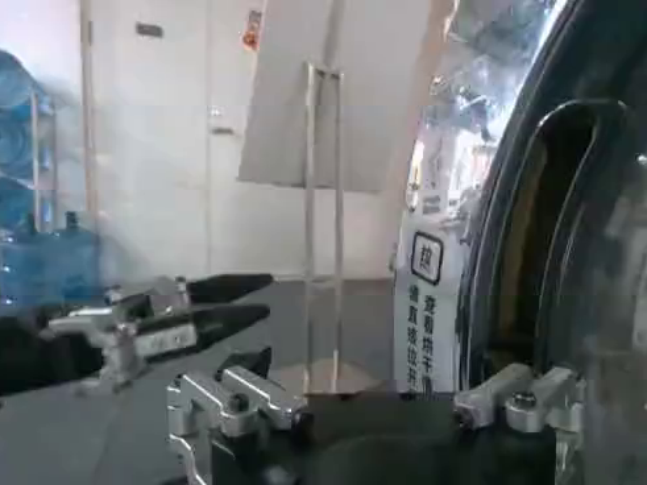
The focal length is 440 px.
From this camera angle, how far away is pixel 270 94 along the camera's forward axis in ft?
5.283

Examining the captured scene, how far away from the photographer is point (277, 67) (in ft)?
5.279

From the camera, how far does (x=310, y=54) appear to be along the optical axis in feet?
5.515

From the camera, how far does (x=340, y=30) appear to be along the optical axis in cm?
173.6

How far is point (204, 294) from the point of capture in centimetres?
33.6

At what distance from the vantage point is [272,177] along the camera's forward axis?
5.469ft

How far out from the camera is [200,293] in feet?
1.100
